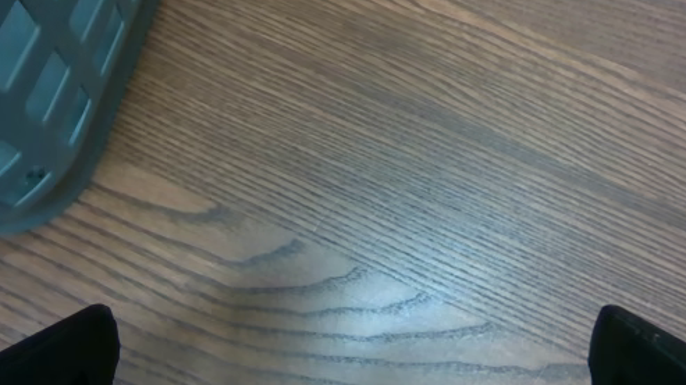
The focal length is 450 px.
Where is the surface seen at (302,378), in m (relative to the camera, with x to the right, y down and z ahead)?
(-0.017, 0.077, 0.191)

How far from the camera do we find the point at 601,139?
23.6cm

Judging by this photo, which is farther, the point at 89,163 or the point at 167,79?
the point at 167,79

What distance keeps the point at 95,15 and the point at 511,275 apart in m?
0.200

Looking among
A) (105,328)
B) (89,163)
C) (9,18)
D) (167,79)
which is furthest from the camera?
(167,79)

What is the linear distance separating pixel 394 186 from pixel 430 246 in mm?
33

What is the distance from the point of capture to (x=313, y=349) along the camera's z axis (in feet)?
0.640

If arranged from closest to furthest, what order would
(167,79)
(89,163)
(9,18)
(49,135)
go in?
(9,18) < (49,135) < (89,163) < (167,79)

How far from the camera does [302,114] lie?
0.743 feet

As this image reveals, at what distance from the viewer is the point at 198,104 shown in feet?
0.733

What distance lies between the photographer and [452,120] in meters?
0.232

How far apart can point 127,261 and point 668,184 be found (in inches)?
10.56

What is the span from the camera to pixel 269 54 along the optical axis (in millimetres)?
235

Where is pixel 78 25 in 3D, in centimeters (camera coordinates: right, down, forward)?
(-8.7, -5.5, 14.5)

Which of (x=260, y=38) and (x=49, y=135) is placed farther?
(x=260, y=38)

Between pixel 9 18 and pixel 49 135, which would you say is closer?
pixel 9 18

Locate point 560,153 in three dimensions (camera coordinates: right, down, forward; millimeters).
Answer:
(113, -20, 232)

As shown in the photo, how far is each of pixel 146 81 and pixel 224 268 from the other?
104 millimetres

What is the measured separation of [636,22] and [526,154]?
120 millimetres

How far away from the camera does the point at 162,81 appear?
22.6 centimetres

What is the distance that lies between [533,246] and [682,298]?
0.247 feet

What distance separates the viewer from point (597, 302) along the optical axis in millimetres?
210

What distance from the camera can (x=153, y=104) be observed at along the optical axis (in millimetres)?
221
